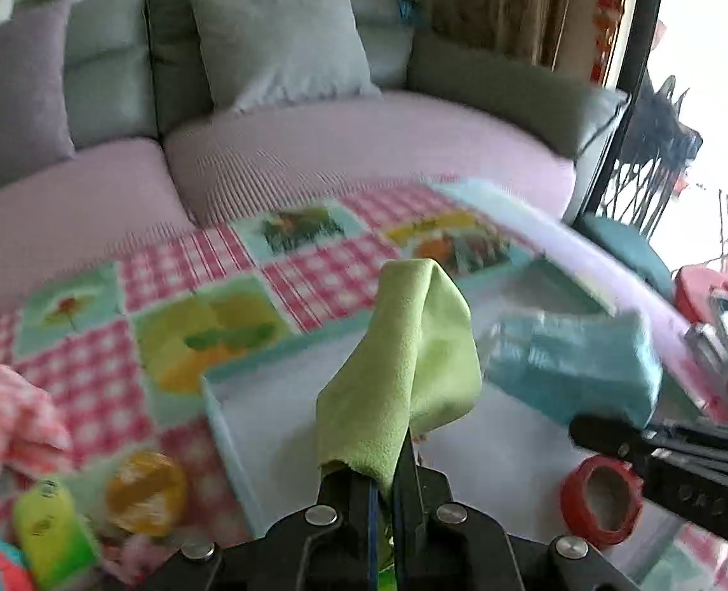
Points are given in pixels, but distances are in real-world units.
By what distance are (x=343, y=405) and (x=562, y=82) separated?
1000mm

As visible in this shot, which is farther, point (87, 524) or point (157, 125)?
point (157, 125)

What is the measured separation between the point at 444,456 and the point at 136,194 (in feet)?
1.694

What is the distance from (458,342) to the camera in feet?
0.511

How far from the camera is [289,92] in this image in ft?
2.451

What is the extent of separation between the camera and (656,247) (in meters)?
1.367

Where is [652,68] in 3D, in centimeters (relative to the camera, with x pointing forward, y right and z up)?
(100.4, 108.0, 92.2)

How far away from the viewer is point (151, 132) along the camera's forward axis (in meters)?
0.769

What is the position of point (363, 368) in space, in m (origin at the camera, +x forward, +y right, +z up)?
(0.122, 0.000, -0.023)

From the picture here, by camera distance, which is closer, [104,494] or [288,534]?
[288,534]

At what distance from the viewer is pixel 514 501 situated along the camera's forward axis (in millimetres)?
185

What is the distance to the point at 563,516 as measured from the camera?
17.6 centimetres

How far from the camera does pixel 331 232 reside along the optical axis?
1.265 ft

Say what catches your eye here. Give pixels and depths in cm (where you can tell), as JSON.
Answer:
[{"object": "green packet", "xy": [55, 537]}, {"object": "mask", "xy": [570, 366], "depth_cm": 16.6}, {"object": "pink cloth", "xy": [4, 436]}, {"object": "lime-green cloth", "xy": [404, 360], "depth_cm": 12.2}]

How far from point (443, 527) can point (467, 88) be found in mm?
1080

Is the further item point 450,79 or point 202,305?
point 450,79

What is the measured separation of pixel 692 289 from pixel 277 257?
0.518m

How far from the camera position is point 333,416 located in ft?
0.367
